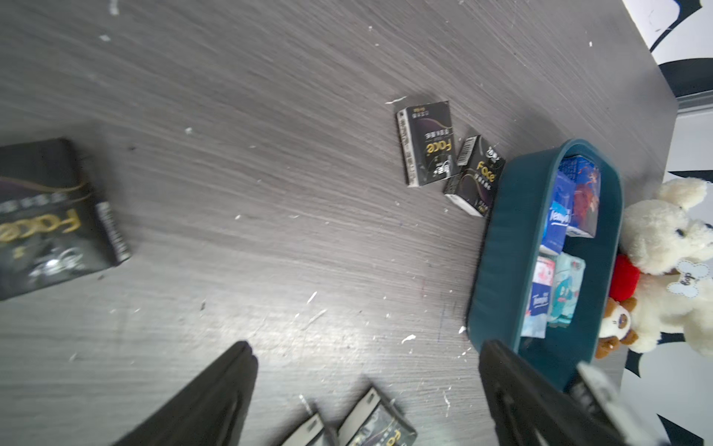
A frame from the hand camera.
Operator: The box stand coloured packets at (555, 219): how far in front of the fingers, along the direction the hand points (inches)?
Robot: around 5.9 inches
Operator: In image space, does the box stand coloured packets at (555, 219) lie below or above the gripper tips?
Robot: above
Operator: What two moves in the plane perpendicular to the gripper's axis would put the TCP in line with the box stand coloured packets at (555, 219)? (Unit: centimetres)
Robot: right by 18.7 centimetres, down by 2.4 centimetres
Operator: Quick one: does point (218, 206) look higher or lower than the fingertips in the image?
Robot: higher
